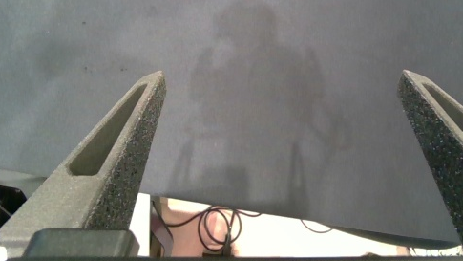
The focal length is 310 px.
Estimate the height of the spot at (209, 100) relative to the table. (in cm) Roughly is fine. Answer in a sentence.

Its height is 0cm.

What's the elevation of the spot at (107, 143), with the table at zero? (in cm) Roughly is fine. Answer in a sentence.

Its height is 20cm.

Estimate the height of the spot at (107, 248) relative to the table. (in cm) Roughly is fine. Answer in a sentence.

It's 23cm up.

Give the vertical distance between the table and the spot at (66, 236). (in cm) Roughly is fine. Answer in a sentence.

Its height is 23cm.

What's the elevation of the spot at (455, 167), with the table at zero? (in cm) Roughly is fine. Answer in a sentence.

It's 21cm up.

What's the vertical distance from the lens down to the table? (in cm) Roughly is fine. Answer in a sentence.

The camera is at 30cm.

